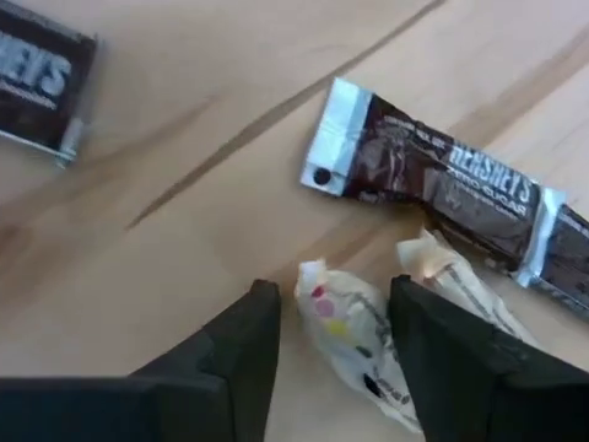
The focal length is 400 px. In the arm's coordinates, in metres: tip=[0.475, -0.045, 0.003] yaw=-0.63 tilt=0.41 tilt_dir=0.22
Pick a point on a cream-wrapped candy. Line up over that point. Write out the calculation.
Cream-wrapped candy: pixel (349, 338)
Where the gripper would land: (337, 294)
Gap right in the image ~ 0.000 m
Gap up in the image ~ -0.010 m
Image right, in the arm's axes = (cos(yaw), sin(yaw)) = (cos(-0.63), sin(-0.63)) = (0.808, -0.589)
Image up, in the arm's axes = (-sin(yaw), cos(yaw)) = (0.589, 0.808)
Move = gap right * image right + gap up * image up = 0.000 * (0.808, -0.589) + (-0.010) * (0.589, 0.808) = (-0.006, -0.008) m
New position = tip + move = (0.475, -0.045) + (-0.006, -0.008) = (0.469, -0.053) m
Distance to move = sqrt((-0.006)**2 + (-0.008)**2) = 0.010 m
Already lined up (within 0.02 m)? 0.010 < 0.02, so yes
